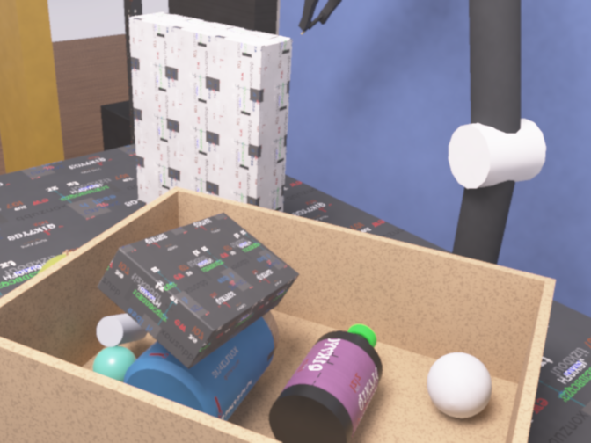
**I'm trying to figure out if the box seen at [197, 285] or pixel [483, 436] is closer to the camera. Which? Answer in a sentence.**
For the box seen at [197, 285] versus pixel [483, 436], closer to the camera is the box seen at [197, 285].

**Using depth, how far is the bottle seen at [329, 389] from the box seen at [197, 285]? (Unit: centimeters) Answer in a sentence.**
Going straight from the bottle seen at [329, 389] to the box seen at [197, 285] covers 13.6cm.

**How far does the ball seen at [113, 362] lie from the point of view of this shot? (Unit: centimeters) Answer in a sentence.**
The z-distance from the camera to the ball seen at [113, 362] is 59.5cm.

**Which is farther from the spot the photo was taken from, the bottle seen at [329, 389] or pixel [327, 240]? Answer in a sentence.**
Comparing how far the bottle seen at [329, 389] and pixel [327, 240] are from the camera, the farther is pixel [327, 240].

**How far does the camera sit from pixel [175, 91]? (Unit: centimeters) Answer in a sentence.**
Pixel [175, 91] lies at roughly 76.7cm from the camera.

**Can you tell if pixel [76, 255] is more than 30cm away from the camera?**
yes

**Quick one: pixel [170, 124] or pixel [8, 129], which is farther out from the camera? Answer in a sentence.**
Checking pixel [8, 129] against pixel [170, 124], the farther from the camera turns out to be pixel [8, 129].

